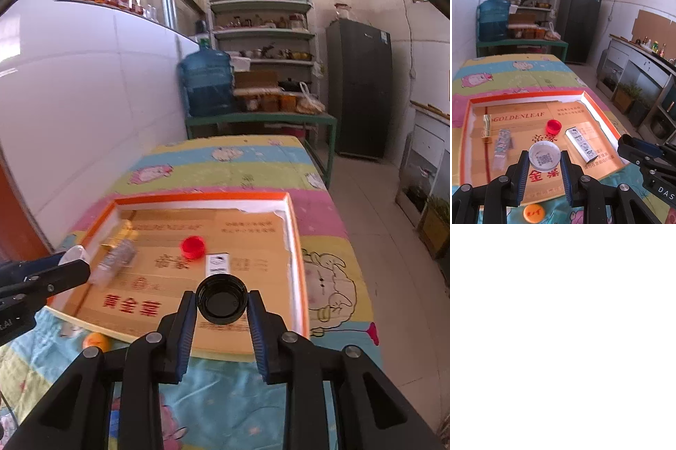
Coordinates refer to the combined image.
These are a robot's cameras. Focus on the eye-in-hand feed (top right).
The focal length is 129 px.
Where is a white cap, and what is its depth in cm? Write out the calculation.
Location: (544, 157)
Edges: (544, 140), (544, 172)
Size in the image = 172 - 140 = 32 px
Physical size ≈ 3.1 cm
Depth = focal length * physical size / size in the image = 129 * 3.1 / 32 = 12.5 cm
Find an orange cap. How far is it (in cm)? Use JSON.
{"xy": [533, 213], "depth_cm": 14.0}
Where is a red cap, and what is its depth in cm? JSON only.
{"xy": [554, 126], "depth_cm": 26.4}
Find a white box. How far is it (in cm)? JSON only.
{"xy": [581, 145], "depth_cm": 23.2}
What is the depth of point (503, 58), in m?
0.552
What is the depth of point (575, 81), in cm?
45.4
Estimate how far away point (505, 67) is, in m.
0.464
